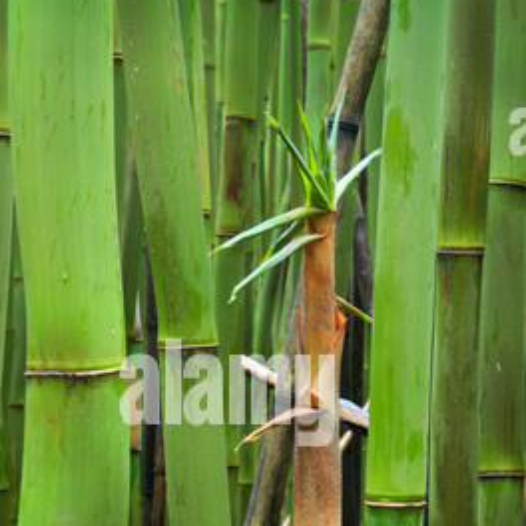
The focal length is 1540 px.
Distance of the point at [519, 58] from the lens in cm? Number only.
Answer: 187
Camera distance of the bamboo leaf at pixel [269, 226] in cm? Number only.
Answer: 133
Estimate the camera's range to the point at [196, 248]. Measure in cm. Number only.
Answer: 156
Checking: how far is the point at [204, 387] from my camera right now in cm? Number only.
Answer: 160
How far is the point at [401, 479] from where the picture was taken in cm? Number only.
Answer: 159
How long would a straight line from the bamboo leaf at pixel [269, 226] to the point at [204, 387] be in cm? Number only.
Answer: 31
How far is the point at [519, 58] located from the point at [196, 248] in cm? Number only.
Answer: 56
